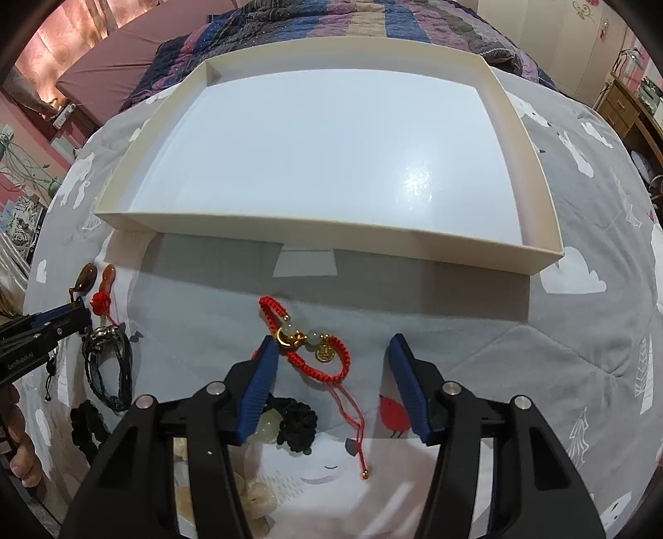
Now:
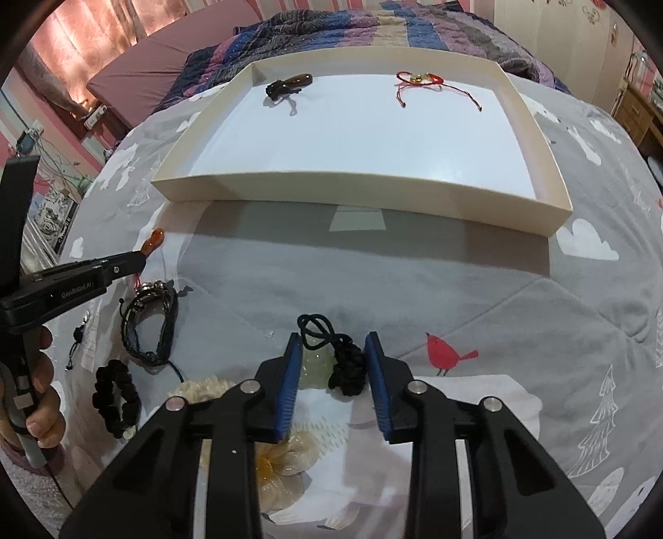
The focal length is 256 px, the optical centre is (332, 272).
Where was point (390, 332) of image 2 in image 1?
[340, 395]
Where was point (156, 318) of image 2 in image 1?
[114, 362]
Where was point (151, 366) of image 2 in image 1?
[117, 411]
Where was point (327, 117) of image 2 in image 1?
[279, 125]
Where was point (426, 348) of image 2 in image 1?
[379, 411]
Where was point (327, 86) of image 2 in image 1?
[285, 85]
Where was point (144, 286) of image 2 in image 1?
[98, 331]
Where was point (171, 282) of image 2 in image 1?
[123, 325]
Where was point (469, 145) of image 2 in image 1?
[444, 159]
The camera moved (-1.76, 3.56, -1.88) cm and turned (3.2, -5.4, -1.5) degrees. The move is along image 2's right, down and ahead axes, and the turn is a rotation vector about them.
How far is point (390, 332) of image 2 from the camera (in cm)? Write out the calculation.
Same point in image 1: (340, 395)
Lens distortion: too large to triangulate
Estimated depth ≈ 13.1 cm
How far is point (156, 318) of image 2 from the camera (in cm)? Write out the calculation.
Same point in image 1: (114, 362)
Lens distortion: too large to triangulate
Estimated depth ≈ 16.3 cm
